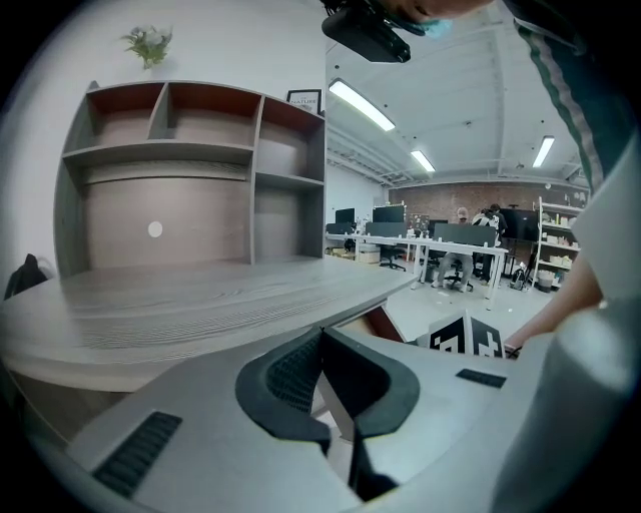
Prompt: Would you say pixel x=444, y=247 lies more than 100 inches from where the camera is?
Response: no

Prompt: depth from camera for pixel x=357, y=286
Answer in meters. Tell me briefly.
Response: Pixel x=357, y=286 sits 0.279 meters from the camera.

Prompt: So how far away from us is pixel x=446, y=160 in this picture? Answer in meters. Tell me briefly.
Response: The z-distance from the camera to pixel x=446, y=160 is 2.915 meters.

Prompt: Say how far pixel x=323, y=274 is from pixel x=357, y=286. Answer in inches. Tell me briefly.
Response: Measured point to point, pixel x=323, y=274 and pixel x=357, y=286 are 3.9 inches apart.

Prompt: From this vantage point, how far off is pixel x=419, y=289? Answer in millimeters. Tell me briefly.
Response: The z-distance from the camera to pixel x=419, y=289 is 2186 millimeters.

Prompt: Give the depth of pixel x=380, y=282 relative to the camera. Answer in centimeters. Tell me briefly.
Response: The estimated depth of pixel x=380, y=282 from the camera is 30.0 centimeters.

